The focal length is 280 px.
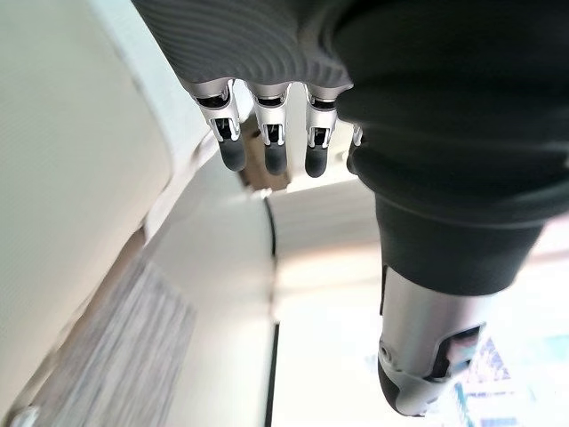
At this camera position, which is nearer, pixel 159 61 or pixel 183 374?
pixel 159 61

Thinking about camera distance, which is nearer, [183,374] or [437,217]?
[437,217]

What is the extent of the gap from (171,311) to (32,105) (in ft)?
3.04

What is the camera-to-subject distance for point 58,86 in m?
0.31

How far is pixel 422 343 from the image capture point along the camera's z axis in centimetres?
11.9

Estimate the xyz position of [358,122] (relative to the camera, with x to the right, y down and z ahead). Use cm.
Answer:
(1.8, -2.7, 7.1)

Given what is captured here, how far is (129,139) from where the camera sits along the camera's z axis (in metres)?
0.41

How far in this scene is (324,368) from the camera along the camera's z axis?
6.134ft

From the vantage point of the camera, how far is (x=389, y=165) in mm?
69

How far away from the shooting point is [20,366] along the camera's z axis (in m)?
0.28

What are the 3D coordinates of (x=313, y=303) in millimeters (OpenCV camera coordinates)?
(178, 558, 2054)

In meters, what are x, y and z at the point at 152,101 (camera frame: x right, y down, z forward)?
(-0.231, -0.214, 0.469)

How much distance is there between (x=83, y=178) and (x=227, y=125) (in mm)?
274

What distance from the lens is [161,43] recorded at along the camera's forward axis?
0.08 metres

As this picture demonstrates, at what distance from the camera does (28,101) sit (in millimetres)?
272

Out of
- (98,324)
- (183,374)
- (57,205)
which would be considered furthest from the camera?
(183,374)

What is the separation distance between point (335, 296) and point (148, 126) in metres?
1.83

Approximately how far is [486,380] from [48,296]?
2087 mm

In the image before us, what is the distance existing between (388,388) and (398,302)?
0.263 feet

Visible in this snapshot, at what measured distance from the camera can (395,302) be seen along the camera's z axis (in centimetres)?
11.7

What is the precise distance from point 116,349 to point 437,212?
0.99 metres

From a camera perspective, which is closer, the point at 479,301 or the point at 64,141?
the point at 479,301

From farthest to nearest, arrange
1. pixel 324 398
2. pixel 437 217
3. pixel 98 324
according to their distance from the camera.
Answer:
pixel 324 398
pixel 98 324
pixel 437 217
